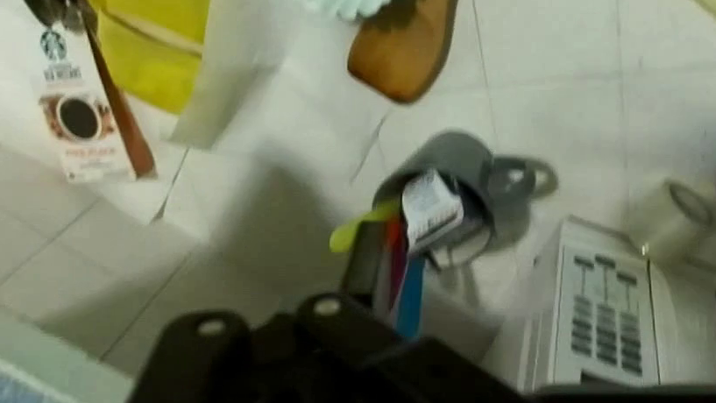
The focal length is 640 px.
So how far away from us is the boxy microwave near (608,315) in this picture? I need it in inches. roughly 18.2 inches
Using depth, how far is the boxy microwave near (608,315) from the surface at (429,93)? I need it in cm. roughly 23.3 centimetres
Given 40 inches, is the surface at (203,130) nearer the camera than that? yes
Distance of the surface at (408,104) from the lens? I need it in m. roughly 0.556 metres
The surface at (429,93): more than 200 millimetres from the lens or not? yes
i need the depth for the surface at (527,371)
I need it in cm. roughly 46.5 centimetres
